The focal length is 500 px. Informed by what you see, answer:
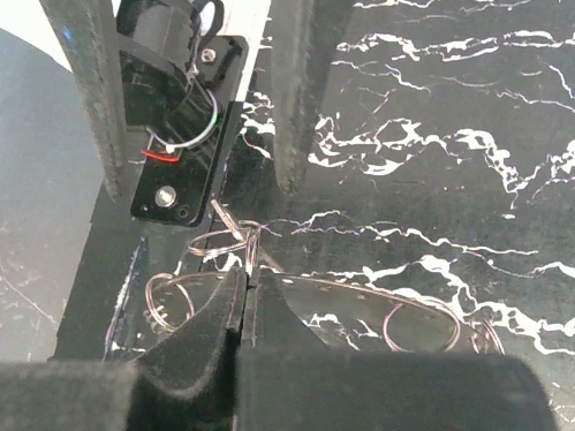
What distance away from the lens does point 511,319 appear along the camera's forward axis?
1.118ft

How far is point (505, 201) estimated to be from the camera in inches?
14.58

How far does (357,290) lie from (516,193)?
13.7cm

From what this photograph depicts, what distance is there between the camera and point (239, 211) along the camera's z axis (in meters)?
0.43

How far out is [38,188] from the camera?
498 millimetres

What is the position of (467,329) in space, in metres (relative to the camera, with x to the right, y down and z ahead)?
(0.124, 0.078, 0.346)

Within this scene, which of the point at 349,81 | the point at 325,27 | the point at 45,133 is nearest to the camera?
the point at 325,27

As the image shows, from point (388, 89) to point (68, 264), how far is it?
0.33 metres

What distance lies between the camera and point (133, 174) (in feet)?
1.55

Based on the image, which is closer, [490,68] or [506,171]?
[506,171]

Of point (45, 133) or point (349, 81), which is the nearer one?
point (349, 81)

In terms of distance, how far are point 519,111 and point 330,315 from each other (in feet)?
0.71

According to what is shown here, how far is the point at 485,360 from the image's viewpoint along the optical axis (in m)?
0.03

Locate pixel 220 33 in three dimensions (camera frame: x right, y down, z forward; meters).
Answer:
(-0.068, -0.184, 0.505)

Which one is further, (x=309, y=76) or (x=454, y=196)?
(x=454, y=196)

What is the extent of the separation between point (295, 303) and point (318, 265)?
1.36 inches

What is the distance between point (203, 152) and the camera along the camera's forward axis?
0.45m

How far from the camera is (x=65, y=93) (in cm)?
53.6

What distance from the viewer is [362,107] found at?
430 millimetres

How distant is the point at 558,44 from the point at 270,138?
24.6cm

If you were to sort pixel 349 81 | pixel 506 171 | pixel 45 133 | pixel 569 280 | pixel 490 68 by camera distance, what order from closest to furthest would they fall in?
pixel 569 280, pixel 506 171, pixel 490 68, pixel 349 81, pixel 45 133

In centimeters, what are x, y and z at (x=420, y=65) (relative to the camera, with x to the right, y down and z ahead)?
(11.3, -12.8, 42.9)

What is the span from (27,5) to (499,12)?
14.36 inches
